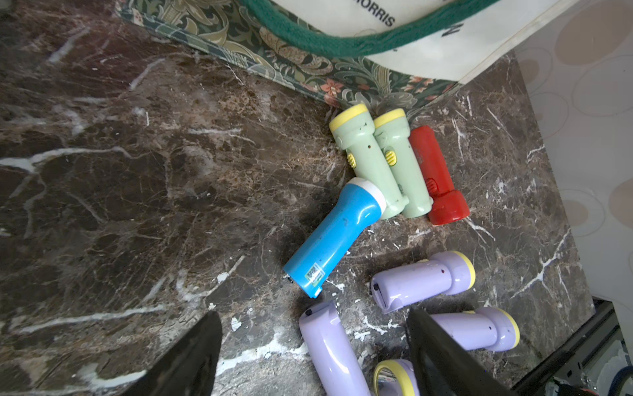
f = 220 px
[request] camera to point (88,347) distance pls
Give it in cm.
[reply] The camera is 15.5 cm from point (88,347).
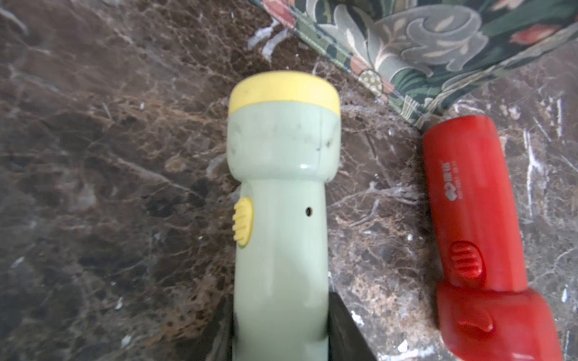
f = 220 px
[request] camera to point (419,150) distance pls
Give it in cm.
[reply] The camera is 15.3 cm from point (419,150).
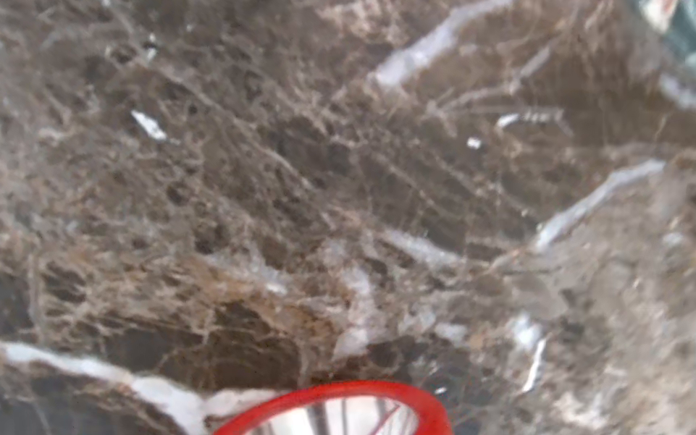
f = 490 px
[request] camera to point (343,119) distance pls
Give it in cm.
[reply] The camera is 11.1 cm from point (343,119).
